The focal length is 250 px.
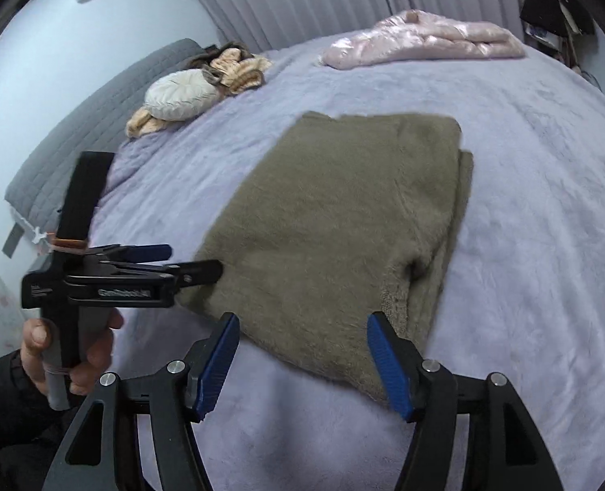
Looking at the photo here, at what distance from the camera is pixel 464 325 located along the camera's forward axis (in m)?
0.123

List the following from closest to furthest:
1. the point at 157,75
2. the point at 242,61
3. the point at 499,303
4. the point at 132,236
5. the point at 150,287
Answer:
the point at 499,303 < the point at 150,287 < the point at 132,236 < the point at 242,61 < the point at 157,75

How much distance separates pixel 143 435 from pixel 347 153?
0.333 meters

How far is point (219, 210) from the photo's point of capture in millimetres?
318

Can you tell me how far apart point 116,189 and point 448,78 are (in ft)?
3.335

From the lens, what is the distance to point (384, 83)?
1.190 ft

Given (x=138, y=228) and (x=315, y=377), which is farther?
(x=138, y=228)

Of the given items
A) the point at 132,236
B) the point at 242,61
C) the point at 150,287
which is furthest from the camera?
the point at 242,61

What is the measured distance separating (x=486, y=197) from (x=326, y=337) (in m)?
0.180

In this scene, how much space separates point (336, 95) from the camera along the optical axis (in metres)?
0.404

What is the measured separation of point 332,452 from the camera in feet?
0.344

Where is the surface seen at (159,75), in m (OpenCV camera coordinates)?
(-0.903, -1.092, 1.114)

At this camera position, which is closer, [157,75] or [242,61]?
[242,61]

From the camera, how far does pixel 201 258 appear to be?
208mm

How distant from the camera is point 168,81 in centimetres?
76.5

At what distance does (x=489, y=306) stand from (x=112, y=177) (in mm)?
1058

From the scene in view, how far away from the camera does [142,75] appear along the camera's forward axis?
1028mm

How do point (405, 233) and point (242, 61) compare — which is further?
point (242, 61)

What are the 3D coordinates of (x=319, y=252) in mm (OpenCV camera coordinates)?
(12, 5, 173)

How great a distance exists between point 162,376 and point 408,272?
14.0cm

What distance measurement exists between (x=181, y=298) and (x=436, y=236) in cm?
21.4

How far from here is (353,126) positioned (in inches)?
10.06

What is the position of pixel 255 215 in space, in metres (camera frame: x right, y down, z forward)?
(-0.039, -0.025, 0.203)
